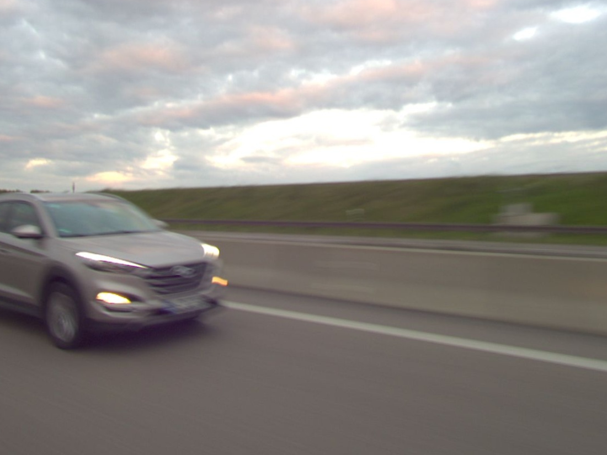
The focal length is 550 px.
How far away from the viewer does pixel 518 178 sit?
32.0 m

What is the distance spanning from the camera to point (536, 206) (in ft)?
94.7

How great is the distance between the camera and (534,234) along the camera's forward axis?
28224mm

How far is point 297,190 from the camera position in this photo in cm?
4082

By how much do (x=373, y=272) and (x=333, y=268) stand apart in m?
0.68

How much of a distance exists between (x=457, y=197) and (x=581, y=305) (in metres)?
26.5

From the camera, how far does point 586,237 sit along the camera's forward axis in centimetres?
2536

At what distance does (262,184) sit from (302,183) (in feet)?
13.9

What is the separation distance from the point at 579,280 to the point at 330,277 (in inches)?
132

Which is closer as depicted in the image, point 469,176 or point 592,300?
point 592,300

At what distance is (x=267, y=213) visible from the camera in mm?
39306

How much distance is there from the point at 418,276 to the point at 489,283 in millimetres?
915

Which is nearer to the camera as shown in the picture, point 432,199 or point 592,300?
point 592,300

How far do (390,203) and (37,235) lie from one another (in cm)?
2773

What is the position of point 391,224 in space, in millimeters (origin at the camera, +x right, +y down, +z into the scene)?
(5051, -179, 32535)

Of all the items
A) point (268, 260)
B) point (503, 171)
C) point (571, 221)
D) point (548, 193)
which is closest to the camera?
point (268, 260)

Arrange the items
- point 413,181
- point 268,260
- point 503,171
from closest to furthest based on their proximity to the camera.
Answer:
point 268,260 → point 503,171 → point 413,181

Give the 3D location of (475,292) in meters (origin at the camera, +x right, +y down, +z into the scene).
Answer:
(2.15, 0.78, 7.15)

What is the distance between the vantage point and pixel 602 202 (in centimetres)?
2739

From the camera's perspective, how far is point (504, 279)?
695cm

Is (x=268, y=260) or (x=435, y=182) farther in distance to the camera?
(x=435, y=182)

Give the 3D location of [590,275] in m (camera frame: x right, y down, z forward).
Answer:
(3.18, 0.51, 6.44)

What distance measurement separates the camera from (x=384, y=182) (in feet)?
122
